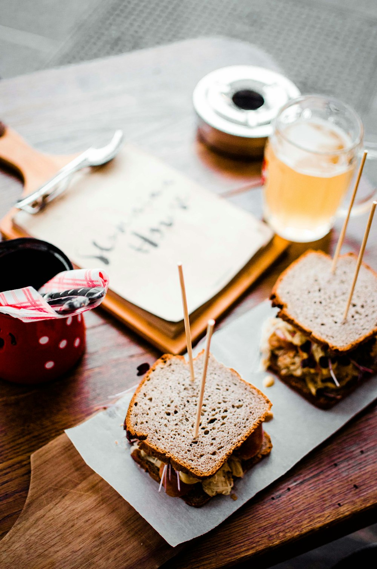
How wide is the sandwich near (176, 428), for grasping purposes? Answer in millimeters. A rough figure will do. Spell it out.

One hundred five millimetres.

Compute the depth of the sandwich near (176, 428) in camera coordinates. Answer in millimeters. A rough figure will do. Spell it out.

Five hundred eighty-five millimetres.

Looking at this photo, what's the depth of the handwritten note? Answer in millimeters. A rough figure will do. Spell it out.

Seven hundred fourteen millimetres.

